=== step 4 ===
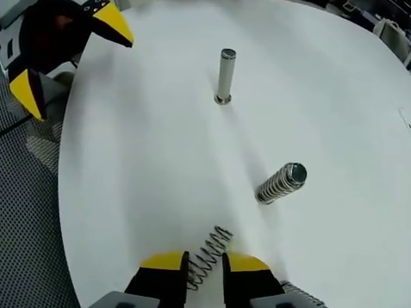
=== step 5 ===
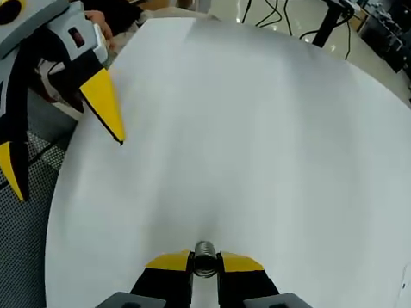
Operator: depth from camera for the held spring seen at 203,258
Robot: 10 centimeters
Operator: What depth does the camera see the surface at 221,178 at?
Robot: 17 centimeters
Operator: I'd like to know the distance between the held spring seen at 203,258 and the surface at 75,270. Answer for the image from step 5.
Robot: 15 centimeters
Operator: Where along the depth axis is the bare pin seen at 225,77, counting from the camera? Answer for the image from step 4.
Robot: 15 centimeters
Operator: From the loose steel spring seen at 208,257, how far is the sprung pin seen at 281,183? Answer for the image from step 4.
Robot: 8 centimeters
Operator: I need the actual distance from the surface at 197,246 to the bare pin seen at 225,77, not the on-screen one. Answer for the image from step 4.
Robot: 14 centimeters
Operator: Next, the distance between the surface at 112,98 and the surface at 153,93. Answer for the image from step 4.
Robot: 5 centimeters
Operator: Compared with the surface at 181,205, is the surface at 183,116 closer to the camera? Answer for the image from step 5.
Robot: No
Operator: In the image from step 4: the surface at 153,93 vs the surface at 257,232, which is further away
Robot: The surface at 153,93
